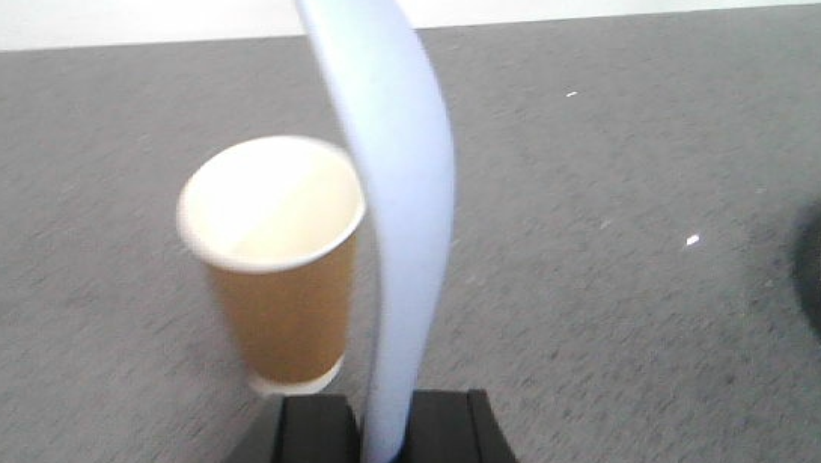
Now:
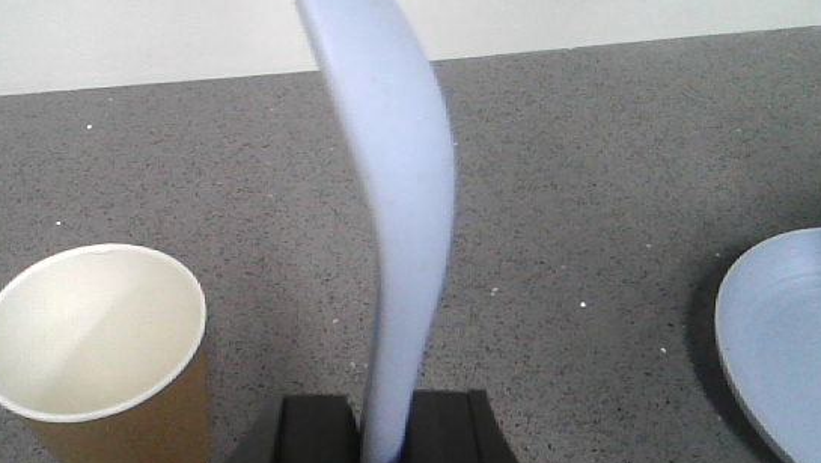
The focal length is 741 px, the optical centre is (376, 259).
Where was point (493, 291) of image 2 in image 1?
[604, 224]
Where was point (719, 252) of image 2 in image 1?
out of view
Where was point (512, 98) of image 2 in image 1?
[628, 55]
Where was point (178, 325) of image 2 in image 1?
[338, 212]
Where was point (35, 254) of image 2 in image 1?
[194, 174]
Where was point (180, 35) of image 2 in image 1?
out of view
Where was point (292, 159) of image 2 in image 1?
hidden
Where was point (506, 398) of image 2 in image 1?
[615, 315]
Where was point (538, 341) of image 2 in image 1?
[647, 269]
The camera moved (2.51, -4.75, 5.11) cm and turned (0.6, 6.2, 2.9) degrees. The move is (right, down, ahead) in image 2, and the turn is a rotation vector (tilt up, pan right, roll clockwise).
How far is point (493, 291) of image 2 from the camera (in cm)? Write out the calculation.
Match in image 1: (604, 224)
Lens distortion: small
Without the rotation = (604, 224) rotated by (-0.6, -6.2, -2.9) degrees = (517, 223)
Disparity in y = 223 - 291 = -68 px
Pixels from centre = 223 - 259 = -36 px
Depth = (focal length * move down - pixels from centre * move ahead) / disparity = (741 * (-4.75) - (-36) * 5.11) / (-68) = (-3519.75 - (-183.96)) / (-68) = -3335.79 / (-68) = 49.1 cm
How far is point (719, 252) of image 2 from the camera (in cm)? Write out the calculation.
Match in image 1: out of view, so can't triangulate
Estimated depth ≈ 52.6 cm
